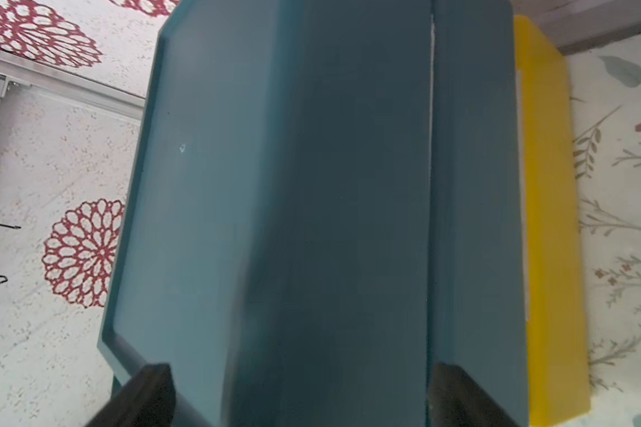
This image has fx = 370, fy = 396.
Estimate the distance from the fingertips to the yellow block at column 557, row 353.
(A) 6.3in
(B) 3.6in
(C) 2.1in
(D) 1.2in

(A) 6.3in

